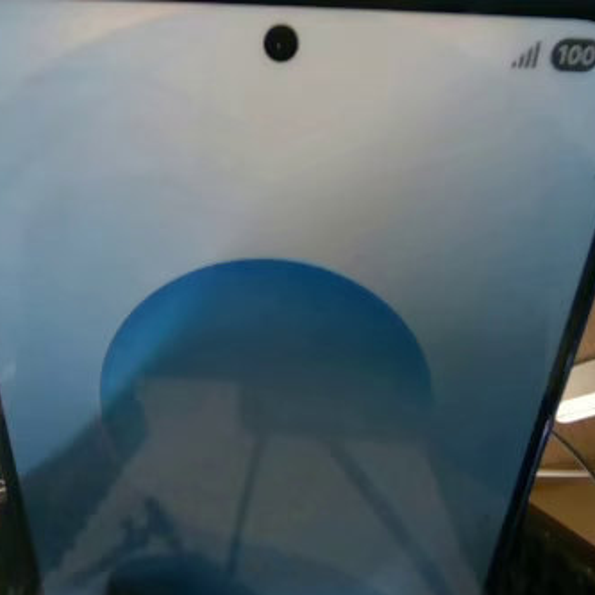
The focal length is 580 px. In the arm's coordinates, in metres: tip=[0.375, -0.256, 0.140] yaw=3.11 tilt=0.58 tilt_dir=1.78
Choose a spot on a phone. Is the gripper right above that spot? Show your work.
Phone: pixel (283, 195)
Where the gripper would land: (268, 528)
Offset right in the image ≈ 0.005 m
Offset up in the image ≈ 0.051 m
Image right, in the arm's axes = (cos(yaw), sin(yaw)) = (cos(3.11), sin(3.11)) = (-1.000, 0.032)
Image up, in the arm's axes = (-sin(yaw), cos(yaw)) = (-0.032, -1.000)
Move = offset right × image right + offset up × image up = 0.005 × (-1.000, 0.032) + 0.051 × (-0.032, -1.000) = (-0.007, -0.051) m
Target = tip + move = (0.375, -0.256) + (-0.007, -0.051) = (0.368, -0.307) m
Distance to move = √((-0.007)² + (-0.051)²) = 0.051 m
Lined up (within 0.02 m)? 0.051 ≥ 0.02, so no
